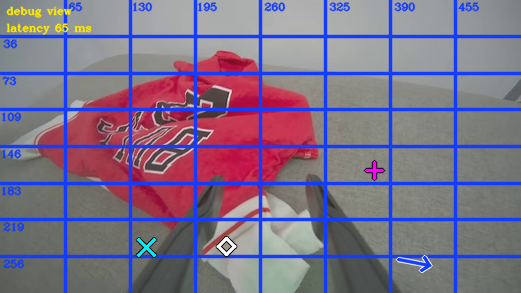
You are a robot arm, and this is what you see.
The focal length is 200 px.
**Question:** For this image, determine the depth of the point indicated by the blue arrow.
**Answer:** It's 156 millimeters away.

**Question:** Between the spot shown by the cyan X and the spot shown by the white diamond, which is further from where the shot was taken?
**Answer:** That would be the spot shown by the cyan X.

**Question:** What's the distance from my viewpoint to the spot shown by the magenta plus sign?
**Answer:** Looks like 211 millimeters.

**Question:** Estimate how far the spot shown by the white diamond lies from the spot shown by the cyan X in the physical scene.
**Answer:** About 86 millimeters apart.

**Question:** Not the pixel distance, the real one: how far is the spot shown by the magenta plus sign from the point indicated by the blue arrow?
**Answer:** My estimate is 91 millimeters.

